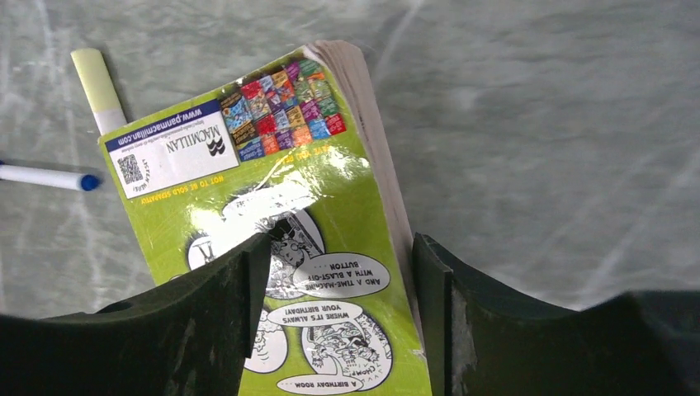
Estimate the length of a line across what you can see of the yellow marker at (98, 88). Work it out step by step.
True span ≈ 1.3 cm
Edges: (86, 93), (112, 83)
Span in pixels = √((112 − 86)² + (93 − 83)²) = 28 px
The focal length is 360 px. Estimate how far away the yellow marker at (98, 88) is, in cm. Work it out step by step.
Depth = focal length × true span ÷ span in pixels = 360 × 1.3 ÷ 28 = 16.7 cm
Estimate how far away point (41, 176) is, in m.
0.204
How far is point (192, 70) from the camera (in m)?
0.166
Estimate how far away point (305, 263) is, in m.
0.143
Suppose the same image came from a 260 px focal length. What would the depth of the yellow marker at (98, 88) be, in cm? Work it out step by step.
Depth = focal length × true span ÷ span in pixels = 260 × 1.3 ÷ 28 = 12.1 cm
